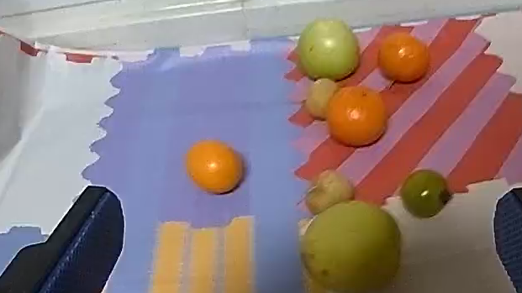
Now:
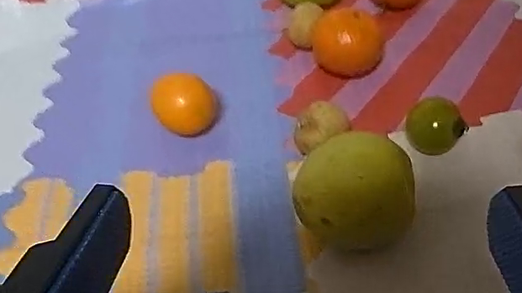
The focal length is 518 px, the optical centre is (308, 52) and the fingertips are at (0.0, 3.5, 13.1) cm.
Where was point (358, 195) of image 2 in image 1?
[351, 253]
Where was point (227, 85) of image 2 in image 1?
[251, 150]
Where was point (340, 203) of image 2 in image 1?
[336, 258]
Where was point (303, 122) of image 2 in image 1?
[313, 188]
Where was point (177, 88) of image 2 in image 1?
[210, 154]
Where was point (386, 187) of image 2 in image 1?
[374, 247]
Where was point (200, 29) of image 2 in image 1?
[229, 97]
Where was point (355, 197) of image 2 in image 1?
[348, 254]
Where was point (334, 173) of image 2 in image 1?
[333, 234]
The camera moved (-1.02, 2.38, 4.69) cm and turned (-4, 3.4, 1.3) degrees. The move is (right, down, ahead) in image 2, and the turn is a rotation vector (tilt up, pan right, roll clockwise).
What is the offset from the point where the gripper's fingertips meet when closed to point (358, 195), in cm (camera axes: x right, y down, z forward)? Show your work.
In image 1: (351, 253)
Lens distortion: significant, but it mostly cancels in the depth
Corrected for the turn = (351, 253) rotated by (4, -3.4, -1.3) degrees = (324, 211)
Disparity in x = 324 - 358 = -34 px
Pixels from centre = 324 - 308 = 16 px
Depth = (focal length * move right - pixels from centre * move ahead) / disparity = (518 * (-1.02) - 16 * 4.69) / (-34) = (-528.36 - 75.04) / (-34) = -603.4 / (-34) = 17.7 cm
Right of the camera ≈ 1.7 cm
Down from the camera ≈ 5.1 cm
Offset = (right, down, depth) - fingertips = (1.7, 5.1, 17.7) - (0.0, 3.5, 13.1) = (1.7, 1.6, 4.6) cm
Between the fingers? no
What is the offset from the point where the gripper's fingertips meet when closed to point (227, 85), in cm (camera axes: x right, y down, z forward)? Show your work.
In image 1: (251, 150)
Lens distortion: too large to triangulate
Depth ≈ 30.0 cm
Right of the camera = (x - centre x) * depth / focal length = (227 - 308) * 30.0 / 518 = -4.7 cm
Down from the camera = (y - centre y) * depth / focal length = (85 - 52) * 30.0 / 518 = 1.9 cm
Offset = (right, down, depth) - fingertips = (-4.7, 1.9, 30.0) - (0.0, 3.5, 13.1) = (-4.7, -1.6, 16.9) cm
Between the fingers? no
